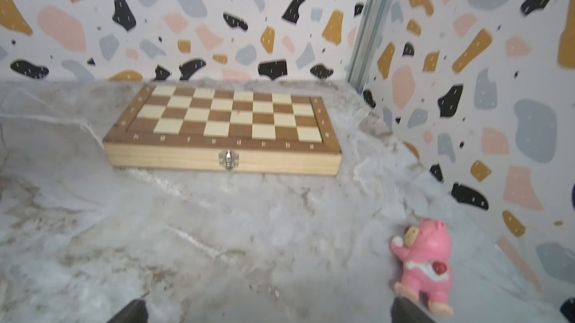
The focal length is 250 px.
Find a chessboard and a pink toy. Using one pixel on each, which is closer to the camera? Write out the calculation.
Chessboard: pixel (227, 121), depth ≈ 28.4 cm
Pink toy: pixel (425, 264), depth ≈ 18.3 cm
Compare the depths: 18.3 < 28.4
Closer: pink toy
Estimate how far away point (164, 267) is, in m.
0.19
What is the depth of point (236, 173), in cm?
26.9
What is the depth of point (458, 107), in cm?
32.2
